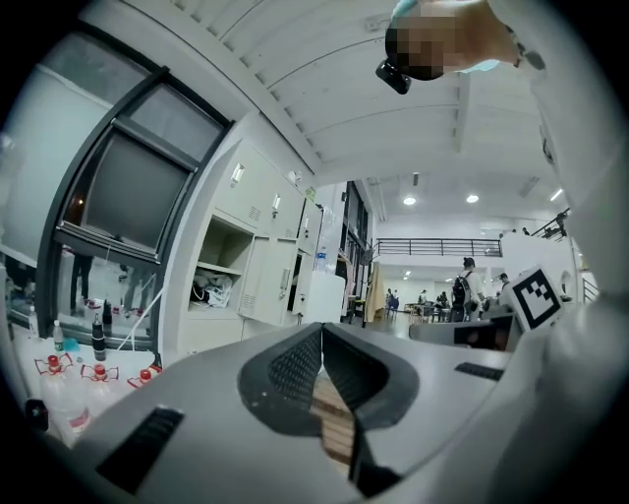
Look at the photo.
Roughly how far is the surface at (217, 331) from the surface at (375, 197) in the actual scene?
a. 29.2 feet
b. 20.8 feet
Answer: b
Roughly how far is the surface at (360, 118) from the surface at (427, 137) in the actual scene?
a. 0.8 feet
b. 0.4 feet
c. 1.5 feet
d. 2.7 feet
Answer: d
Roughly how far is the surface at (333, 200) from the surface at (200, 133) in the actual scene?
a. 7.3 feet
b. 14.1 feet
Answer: a
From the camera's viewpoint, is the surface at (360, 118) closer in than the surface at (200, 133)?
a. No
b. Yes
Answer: a
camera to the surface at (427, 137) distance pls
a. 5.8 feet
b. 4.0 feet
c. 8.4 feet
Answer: b
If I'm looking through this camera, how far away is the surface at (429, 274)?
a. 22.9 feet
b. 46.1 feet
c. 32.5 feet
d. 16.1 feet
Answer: d
